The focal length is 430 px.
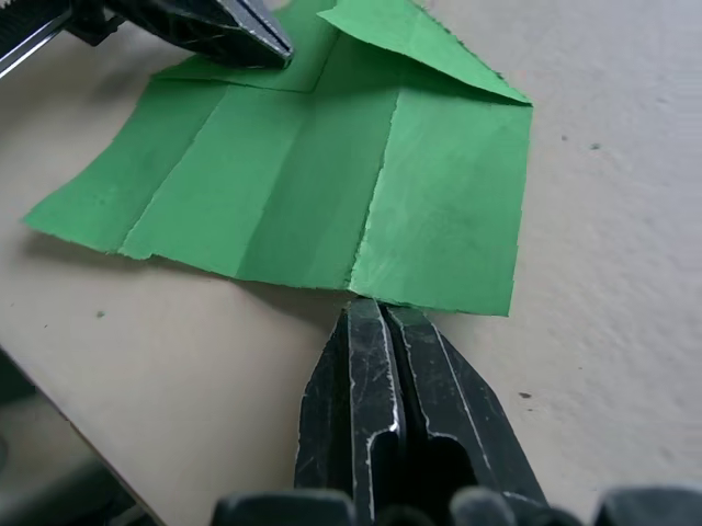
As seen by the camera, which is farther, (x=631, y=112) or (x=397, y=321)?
(x=631, y=112)

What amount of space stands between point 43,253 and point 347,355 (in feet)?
0.410

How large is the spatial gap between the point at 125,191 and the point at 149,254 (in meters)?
0.030

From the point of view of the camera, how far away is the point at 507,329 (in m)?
0.099

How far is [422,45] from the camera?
139 millimetres

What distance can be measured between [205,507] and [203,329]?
0.043 meters

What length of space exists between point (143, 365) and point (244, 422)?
0.035 meters

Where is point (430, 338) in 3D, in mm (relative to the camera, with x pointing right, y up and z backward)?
(14, -14, -76)

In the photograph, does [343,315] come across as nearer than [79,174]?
Yes

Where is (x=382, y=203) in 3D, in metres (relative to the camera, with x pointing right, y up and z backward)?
(0.008, 0.015, -0.112)

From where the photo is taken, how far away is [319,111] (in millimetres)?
141

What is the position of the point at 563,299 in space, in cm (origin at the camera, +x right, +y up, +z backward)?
(5.0, -0.9, -10.0)

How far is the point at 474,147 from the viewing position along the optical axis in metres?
0.120

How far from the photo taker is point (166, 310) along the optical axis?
12.1 cm

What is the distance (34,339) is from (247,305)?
0.221ft

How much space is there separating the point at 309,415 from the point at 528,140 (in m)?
0.097

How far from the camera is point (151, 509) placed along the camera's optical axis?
0.098 meters

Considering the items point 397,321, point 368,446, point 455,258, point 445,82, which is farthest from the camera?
point 445,82

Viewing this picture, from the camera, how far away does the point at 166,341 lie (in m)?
0.117

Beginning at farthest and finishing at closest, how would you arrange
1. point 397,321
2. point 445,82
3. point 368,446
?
point 445,82 > point 397,321 > point 368,446

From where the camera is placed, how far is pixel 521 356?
9.6 centimetres

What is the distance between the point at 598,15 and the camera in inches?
5.42
